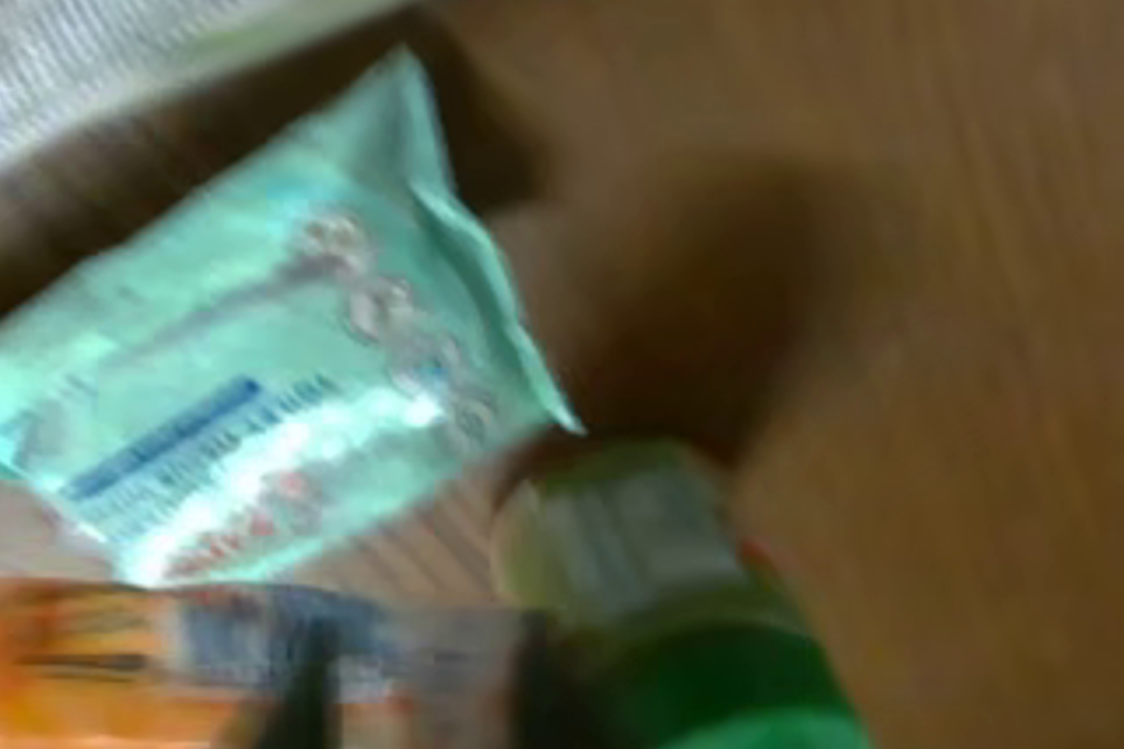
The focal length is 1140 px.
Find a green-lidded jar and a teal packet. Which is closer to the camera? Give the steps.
Green-lidded jar: pixel (625, 554), depth ≈ 26.1 cm
Teal packet: pixel (267, 372), depth ≈ 20.8 cm
Depths: 20.8 < 26.1
Closer: teal packet
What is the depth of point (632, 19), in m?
0.223
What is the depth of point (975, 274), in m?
0.288
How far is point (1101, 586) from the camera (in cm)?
39.7
